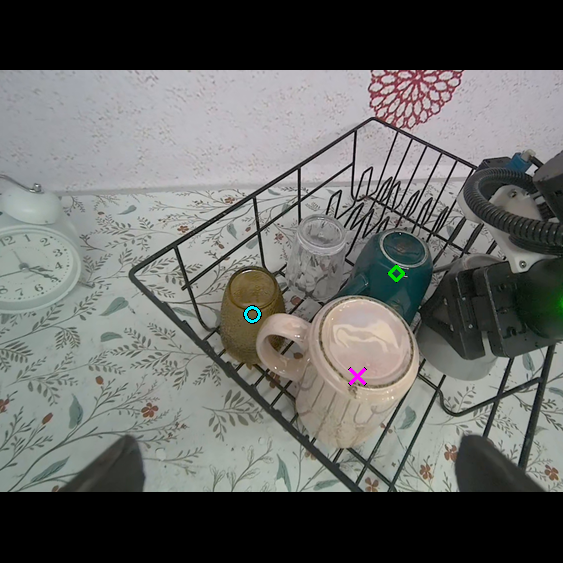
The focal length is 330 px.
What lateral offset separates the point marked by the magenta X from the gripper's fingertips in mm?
33 millimeters right
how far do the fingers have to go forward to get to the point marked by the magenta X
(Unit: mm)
110 millimeters
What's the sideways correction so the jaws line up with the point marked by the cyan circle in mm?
51 millimeters left
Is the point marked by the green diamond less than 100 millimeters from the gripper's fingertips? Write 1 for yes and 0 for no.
0
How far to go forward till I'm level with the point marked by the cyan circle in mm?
182 millimeters
